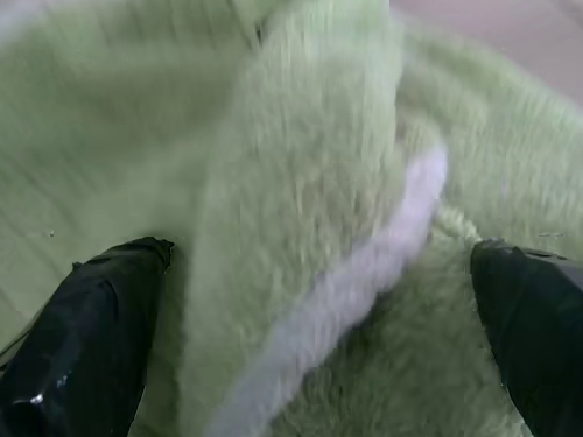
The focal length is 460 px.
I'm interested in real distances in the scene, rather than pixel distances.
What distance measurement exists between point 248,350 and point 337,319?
0.014m

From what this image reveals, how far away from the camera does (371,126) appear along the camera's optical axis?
0.081 metres

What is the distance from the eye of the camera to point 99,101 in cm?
11.3

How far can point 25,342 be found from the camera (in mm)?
60

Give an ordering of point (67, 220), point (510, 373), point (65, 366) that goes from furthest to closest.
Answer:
point (67, 220)
point (510, 373)
point (65, 366)

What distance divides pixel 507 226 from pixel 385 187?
0.043 meters

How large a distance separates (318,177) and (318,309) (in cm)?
2.1

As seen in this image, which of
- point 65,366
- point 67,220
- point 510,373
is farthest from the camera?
point 67,220

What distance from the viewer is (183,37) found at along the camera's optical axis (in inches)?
4.88

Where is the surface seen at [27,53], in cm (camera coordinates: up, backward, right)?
(4.1, -11.1, -6.6)

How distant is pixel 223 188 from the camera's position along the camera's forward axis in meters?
0.076

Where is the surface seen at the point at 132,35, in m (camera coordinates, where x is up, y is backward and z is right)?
(0.049, -0.120, -0.042)

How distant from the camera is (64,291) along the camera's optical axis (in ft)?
0.220

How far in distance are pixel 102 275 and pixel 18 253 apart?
0.037 meters

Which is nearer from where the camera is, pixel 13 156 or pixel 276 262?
pixel 276 262

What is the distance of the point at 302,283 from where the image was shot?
66 mm

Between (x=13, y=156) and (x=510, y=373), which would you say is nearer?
(x=510, y=373)

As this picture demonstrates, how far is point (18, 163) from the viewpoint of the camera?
104mm

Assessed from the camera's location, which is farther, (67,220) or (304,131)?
(67,220)

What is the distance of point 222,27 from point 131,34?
0.024m

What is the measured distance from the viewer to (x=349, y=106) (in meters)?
0.082

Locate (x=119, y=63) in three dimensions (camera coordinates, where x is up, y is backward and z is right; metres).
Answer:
(0.040, -0.117, -0.045)
